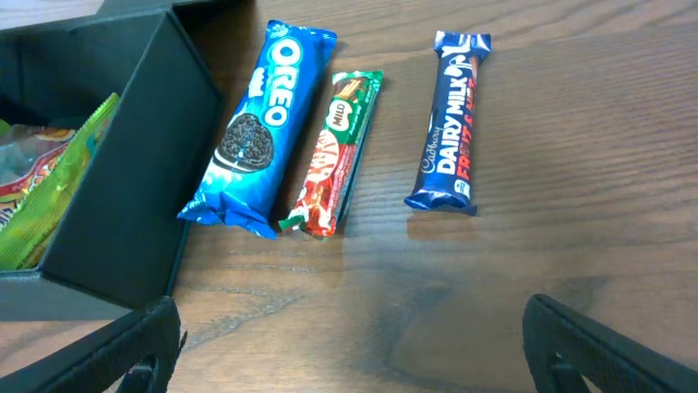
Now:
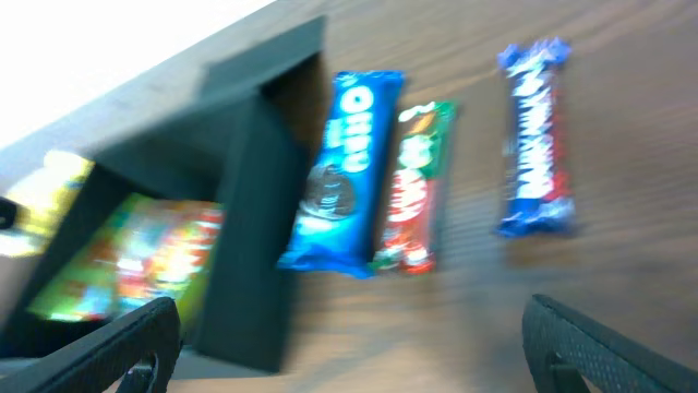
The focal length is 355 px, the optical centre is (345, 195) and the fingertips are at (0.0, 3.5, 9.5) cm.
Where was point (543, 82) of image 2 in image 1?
[470, 68]
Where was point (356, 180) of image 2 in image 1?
[272, 134]
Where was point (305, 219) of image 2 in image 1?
[216, 168]
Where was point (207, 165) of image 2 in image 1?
[102, 89]
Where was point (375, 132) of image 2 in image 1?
[300, 89]
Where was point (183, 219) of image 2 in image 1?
[60, 149]
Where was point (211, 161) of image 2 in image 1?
[106, 82]
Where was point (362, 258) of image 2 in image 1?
[270, 215]
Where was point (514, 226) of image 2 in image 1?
[427, 198]
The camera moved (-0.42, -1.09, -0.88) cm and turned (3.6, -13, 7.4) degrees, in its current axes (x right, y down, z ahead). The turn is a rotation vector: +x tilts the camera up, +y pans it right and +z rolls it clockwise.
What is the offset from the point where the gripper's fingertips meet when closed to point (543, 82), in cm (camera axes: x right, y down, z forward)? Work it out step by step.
Same point in image 1: (470, 68)
Lens distortion: small
Corrected for the turn = (470, 68) rotated by (-3.6, 13, -7.4) degrees = (547, 59)
Shift in y = 59 − 82 = -23 px
Pixels from centre = 59 − 195 = -136 px
Depth = (focal length × move down − pixels from centre × move ahead) / shift = (355 × (-1.09) − (-136) × (-0.88)) / (-23) = (-386.95 − 119.68) / (-23) = -506.63 / (-23) = 22.0 cm
Right of the camera ≈ 12.4 cm
Down from the camera ≈ -7.1 cm
Offset = (right, down, depth) − fingertips = (12.4, -7.1, 22.0) − (0.0, 3.5, 9.5) = (12.4, -10.6, 12.5) cm
If I closed now, would that point be between the fingertips? no
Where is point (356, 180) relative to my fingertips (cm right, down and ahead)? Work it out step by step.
Same point in image 1: (272, 134)
Lens distortion: small
Corrected for the turn = (272, 134) rotated by (-3.6, 13, -7.4) degrees = (348, 162)
Shift in y = 162 − 180 = -18 px
Pixels from centre = 162 − 195 = -33 px
Depth = (focal length × move down − pixels from centre × move ahead) / shift = (355 × (-1.09) − (-33) × (-0.88)) / (-18) = (-386.95 − 29.04) / (-18) = -415.99 / (-18) = 23.1 cm
Right of the camera = (x − centre x) × depth / focal length = (356 − 345) × 23.1 / 355 = 0.7 cm
Down from the camera = (y − centre y) × depth / focal length = (180 − 195) × 23.1 / 355 = -1.0 cm
Offset = (right, down, depth) − fingertips = (0.7, -1.0, 23.1) − (0.0, 3.5, 9.5) = (0.7, -4.5, 13.6) cm
If I closed now, would that point be between the fingertips? no
